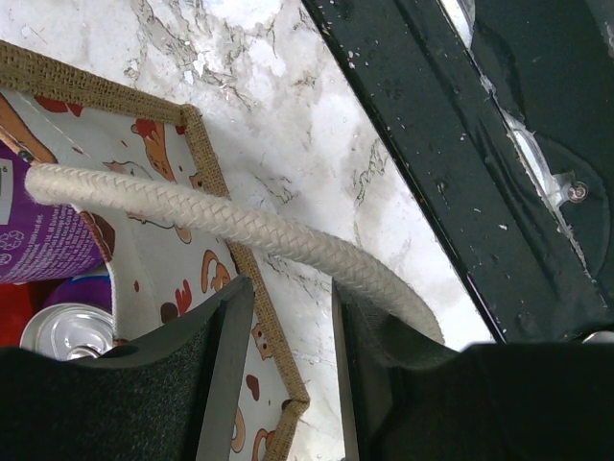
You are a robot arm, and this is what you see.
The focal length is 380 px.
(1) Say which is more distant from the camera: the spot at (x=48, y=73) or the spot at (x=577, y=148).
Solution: spot at (x=577, y=148)
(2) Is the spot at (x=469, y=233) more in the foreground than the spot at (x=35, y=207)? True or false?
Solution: false
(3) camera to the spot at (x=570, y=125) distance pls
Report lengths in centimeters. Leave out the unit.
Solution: 21.3
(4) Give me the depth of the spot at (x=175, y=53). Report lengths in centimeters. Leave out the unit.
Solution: 23.7
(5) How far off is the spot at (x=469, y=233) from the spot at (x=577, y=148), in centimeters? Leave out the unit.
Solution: 7.6
